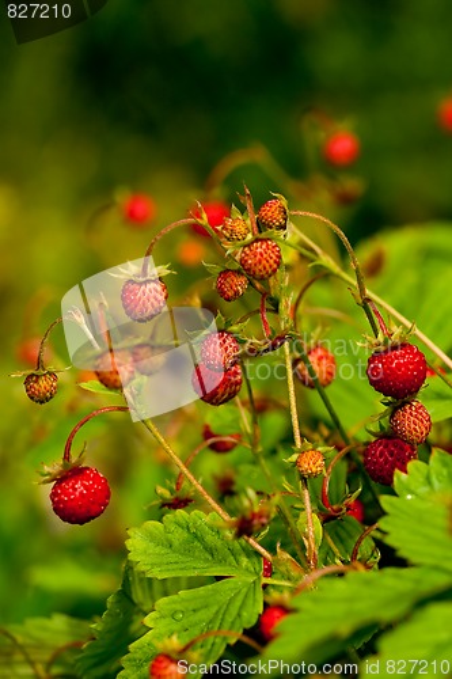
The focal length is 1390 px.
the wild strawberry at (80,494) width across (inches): 0.5
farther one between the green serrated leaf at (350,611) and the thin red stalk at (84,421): thin red stalk
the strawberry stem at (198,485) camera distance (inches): 10.8
